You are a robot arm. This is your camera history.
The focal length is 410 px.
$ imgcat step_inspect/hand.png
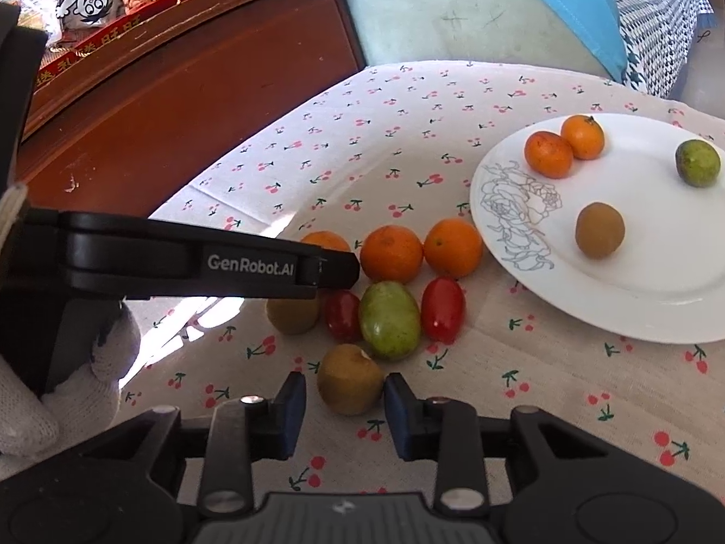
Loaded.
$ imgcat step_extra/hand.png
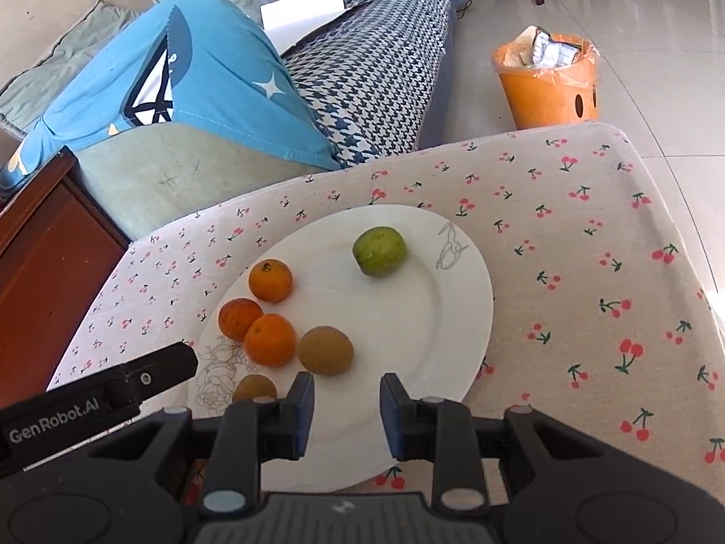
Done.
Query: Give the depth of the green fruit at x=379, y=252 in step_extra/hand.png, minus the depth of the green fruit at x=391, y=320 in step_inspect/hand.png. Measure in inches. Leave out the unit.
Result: 2.8
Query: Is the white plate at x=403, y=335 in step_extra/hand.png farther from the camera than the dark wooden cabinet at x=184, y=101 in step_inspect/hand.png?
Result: No
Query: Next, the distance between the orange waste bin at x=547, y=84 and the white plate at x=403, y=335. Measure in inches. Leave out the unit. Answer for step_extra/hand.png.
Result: 21.9
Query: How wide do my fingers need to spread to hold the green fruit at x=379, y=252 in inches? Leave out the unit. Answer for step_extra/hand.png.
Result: 1.3
